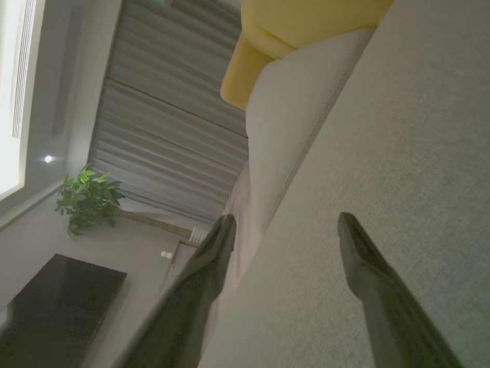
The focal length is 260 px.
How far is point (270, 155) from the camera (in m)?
0.733
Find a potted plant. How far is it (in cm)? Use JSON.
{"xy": [87, 198], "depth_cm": 299.6}
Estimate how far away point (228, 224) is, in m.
0.098
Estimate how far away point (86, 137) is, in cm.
341.1
